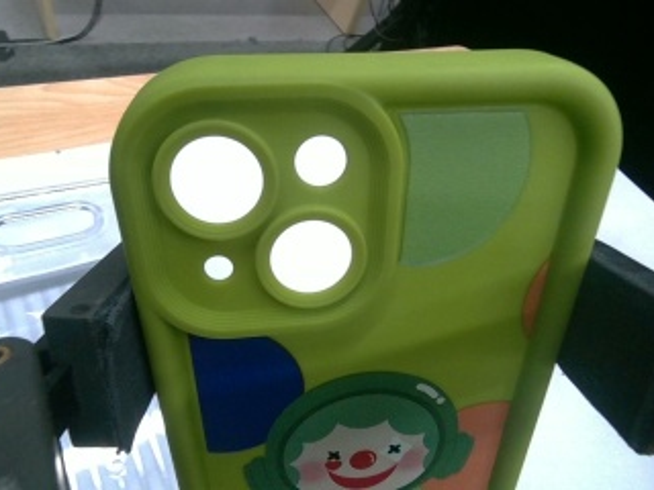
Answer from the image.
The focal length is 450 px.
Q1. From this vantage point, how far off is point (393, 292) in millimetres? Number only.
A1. 75

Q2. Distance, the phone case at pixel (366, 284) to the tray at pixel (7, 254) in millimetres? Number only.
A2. 284

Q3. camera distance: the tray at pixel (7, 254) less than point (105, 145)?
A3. Yes

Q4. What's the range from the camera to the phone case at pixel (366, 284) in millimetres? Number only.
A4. 72

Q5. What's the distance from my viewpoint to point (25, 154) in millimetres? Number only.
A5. 325

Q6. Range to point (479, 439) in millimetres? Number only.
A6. 94

